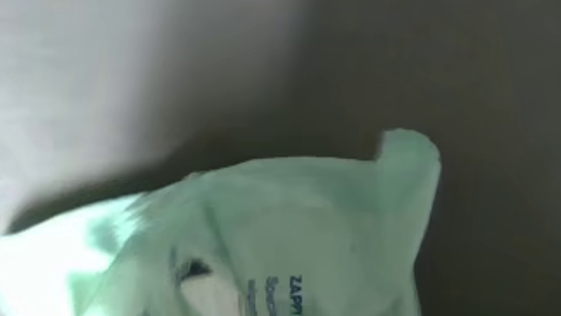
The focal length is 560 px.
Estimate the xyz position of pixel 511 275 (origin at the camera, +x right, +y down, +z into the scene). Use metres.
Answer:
(0.053, 0.027, 0.127)

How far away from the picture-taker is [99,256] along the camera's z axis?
0.321ft

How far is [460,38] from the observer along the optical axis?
114 mm

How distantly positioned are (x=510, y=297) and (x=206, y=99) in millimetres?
84

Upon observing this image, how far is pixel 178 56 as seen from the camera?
103 millimetres

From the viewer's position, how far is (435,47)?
0.113 meters

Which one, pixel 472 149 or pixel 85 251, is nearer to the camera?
pixel 85 251

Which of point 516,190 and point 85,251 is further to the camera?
point 516,190

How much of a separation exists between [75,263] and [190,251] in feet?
0.072

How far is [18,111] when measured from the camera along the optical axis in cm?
9.9

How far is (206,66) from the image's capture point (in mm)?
105

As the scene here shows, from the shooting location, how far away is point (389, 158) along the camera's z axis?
0.114 m

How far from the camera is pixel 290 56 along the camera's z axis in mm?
108

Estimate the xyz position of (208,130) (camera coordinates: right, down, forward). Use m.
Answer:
(-0.014, -0.005, 0.107)

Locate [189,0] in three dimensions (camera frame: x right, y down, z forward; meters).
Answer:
(-0.016, -0.027, 0.102)

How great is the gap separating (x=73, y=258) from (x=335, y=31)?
6.3cm

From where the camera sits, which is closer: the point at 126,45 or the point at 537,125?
the point at 126,45

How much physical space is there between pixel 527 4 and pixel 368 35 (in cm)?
3.4

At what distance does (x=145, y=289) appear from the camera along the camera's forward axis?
9.4 centimetres

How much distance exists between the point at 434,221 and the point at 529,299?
34mm

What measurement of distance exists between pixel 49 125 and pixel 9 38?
0.015 m
